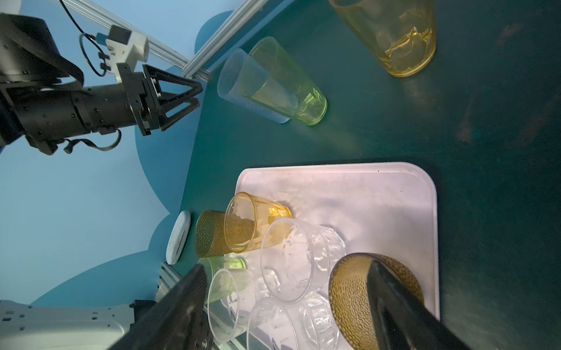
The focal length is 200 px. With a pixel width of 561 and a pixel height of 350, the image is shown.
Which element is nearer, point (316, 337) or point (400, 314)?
point (400, 314)

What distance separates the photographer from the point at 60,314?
1.036 feet

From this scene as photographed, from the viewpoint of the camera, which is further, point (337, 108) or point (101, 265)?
point (101, 265)

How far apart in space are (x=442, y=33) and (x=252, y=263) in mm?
451

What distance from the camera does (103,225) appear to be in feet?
2.010

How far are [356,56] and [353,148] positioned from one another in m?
0.152

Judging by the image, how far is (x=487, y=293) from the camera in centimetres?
17.4

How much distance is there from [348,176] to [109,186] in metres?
0.730

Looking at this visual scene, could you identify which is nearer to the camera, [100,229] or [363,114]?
[363,114]

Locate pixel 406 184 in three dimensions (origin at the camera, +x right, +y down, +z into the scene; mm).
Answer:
(148, 27, 234)

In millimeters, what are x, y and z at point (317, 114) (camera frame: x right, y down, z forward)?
(61, -75, 340)

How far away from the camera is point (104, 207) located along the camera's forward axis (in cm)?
61.6

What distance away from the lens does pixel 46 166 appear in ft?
1.777

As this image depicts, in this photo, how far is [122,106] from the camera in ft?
0.898

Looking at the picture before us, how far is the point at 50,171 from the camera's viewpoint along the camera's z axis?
0.545 m

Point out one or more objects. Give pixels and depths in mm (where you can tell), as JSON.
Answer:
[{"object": "brown tumbler", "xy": [345, 294], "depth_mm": 191}, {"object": "short green tumbler", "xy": [223, 263]}, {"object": "pink tray", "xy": [379, 197], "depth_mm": 253}]

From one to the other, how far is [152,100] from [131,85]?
0.028m

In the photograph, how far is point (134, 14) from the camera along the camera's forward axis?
0.638 metres
